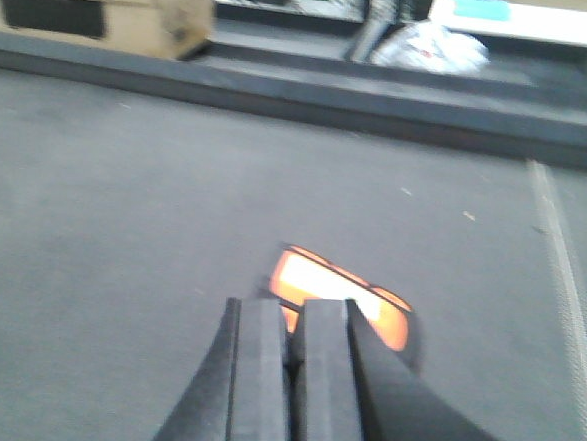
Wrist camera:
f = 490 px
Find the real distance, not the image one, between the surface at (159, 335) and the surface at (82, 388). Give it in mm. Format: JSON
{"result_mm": 80}
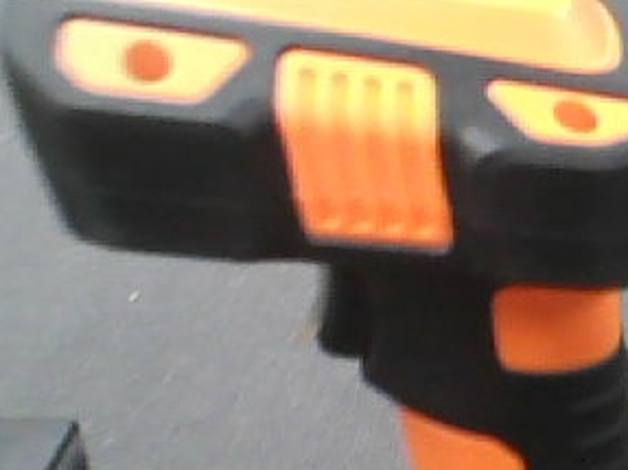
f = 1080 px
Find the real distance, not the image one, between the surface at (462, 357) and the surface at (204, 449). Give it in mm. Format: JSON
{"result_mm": 176}
